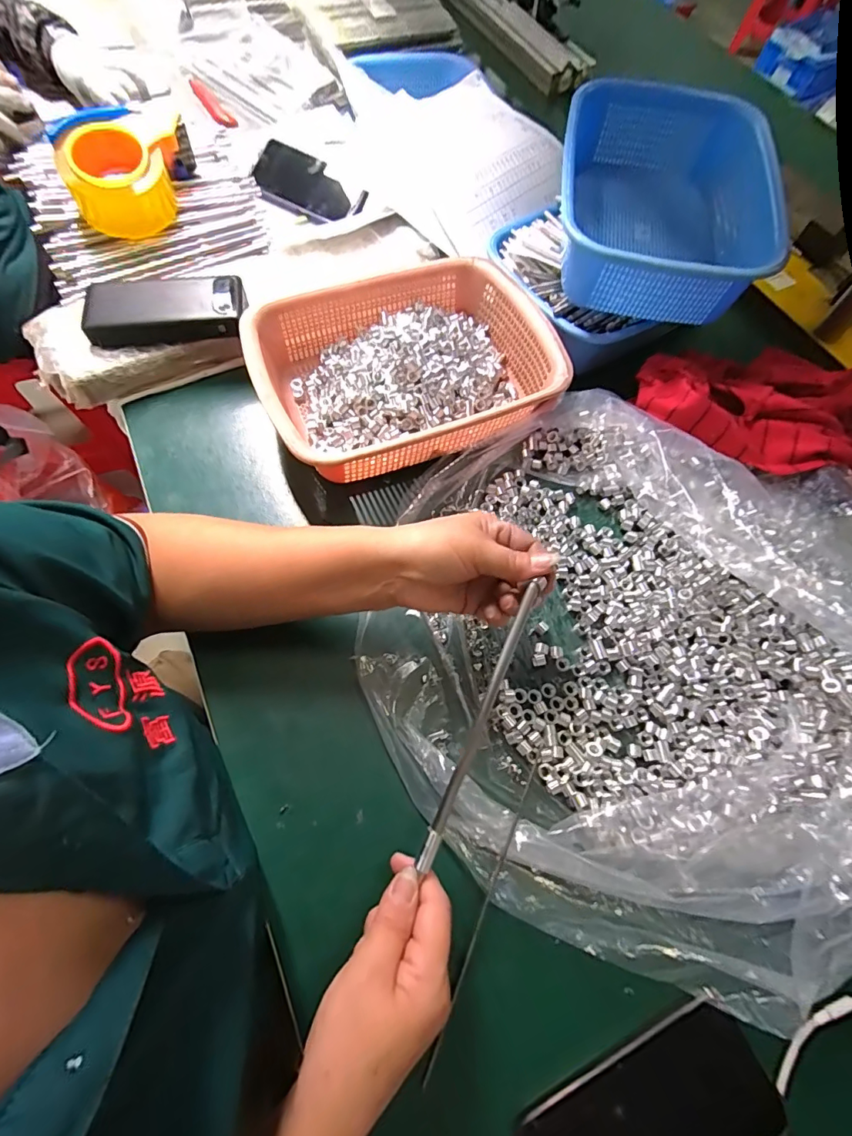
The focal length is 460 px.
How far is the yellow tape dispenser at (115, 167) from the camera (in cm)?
51.1
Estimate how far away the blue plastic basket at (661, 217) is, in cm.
48.3
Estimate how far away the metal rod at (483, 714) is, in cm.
31.6
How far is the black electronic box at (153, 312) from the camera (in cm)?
47.9
